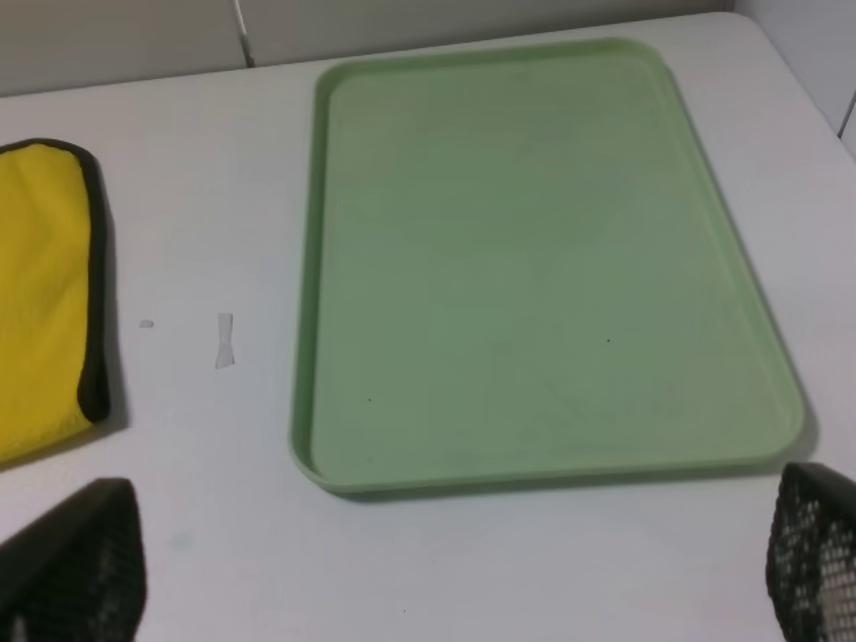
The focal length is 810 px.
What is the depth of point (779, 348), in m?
0.463
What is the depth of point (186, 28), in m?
0.632
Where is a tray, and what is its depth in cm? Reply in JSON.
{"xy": [535, 256], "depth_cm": 52.3}
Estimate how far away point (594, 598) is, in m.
0.385
